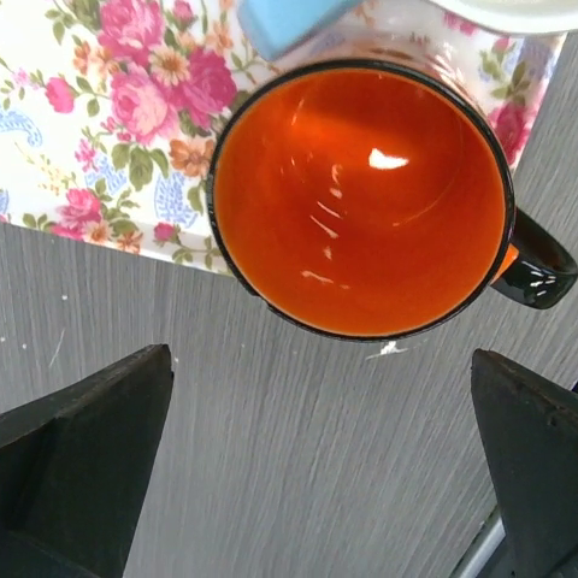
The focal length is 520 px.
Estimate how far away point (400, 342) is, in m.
0.28
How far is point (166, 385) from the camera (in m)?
0.15
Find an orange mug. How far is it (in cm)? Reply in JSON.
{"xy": [369, 223], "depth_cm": 22.7}
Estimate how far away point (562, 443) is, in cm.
9.0
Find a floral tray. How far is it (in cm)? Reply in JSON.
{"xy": [42, 107], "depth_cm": 23.9}
